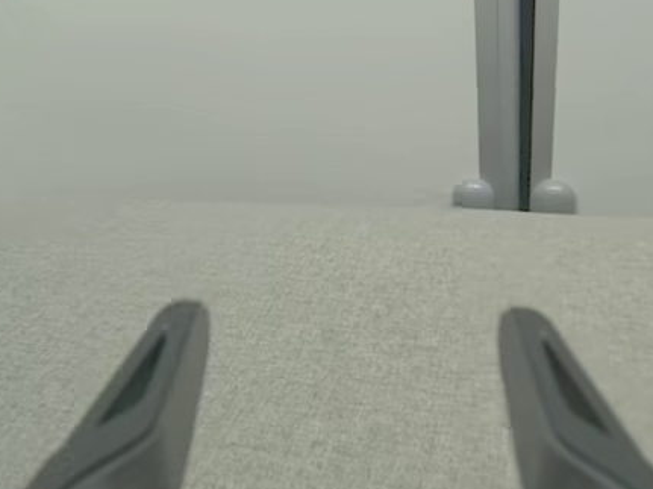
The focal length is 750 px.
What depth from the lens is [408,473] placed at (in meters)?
0.221

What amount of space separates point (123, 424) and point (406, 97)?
0.600 m

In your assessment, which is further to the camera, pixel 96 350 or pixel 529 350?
pixel 96 350

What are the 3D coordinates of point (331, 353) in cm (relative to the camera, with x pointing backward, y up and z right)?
(-27.9, -4.1, 0.2)

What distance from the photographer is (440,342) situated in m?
0.278

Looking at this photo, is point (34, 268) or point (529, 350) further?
point (34, 268)

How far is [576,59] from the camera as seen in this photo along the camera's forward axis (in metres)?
0.593

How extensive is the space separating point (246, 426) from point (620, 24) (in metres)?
0.469

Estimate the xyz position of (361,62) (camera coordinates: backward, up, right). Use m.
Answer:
(-0.654, 0.159, 0.031)

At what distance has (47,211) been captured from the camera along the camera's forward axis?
45.7 cm

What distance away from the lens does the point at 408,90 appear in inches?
25.71

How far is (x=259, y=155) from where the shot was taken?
73.9cm

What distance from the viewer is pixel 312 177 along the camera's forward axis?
0.732m

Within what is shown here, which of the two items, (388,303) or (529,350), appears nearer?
(529,350)

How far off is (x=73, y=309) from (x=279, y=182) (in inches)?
16.82

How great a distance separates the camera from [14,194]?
0.883 meters

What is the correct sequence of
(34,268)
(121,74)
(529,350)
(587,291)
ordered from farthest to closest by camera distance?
(121,74)
(34,268)
(587,291)
(529,350)

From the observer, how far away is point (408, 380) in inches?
10.24

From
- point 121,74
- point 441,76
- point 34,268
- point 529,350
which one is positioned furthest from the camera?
point 121,74

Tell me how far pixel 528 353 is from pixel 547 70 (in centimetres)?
55.9

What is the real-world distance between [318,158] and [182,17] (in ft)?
0.579

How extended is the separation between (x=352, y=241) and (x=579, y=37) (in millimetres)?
329

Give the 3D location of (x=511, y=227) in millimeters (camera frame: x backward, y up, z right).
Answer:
(-364, 9, 92)
